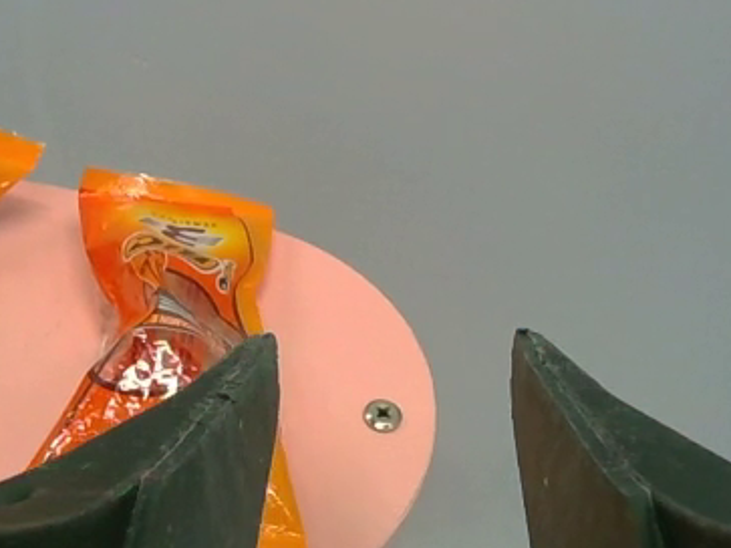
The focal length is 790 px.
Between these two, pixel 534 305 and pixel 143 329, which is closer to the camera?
pixel 143 329

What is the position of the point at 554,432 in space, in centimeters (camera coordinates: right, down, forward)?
(2.6, 2.1, 10.6)

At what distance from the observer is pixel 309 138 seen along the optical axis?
0.453 metres

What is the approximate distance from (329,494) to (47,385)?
96 mm

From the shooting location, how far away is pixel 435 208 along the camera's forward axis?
0.444m

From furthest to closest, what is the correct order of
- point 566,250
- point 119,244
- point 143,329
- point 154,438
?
point 566,250 → point 119,244 → point 143,329 → point 154,438

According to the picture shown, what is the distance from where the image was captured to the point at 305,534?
210 mm

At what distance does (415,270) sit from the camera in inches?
18.55

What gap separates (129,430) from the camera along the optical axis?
99mm

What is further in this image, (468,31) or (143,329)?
(468,31)

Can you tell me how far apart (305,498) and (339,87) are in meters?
0.257

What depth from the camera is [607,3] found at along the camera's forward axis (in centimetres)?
35.3

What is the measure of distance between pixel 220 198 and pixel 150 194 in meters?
0.028

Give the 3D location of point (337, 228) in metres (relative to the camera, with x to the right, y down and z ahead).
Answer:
(-0.017, -0.028, 0.479)

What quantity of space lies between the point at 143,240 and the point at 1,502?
18.8 centimetres

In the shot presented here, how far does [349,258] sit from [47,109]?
0.224 m

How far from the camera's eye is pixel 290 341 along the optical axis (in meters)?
0.282

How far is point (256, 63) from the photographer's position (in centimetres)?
44.2

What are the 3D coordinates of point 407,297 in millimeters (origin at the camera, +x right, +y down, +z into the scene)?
(26, 14, 484)

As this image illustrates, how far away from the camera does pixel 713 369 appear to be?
1.383 feet

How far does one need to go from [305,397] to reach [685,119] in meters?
0.227

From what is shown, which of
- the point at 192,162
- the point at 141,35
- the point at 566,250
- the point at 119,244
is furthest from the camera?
the point at 192,162

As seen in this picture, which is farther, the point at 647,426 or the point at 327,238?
the point at 327,238
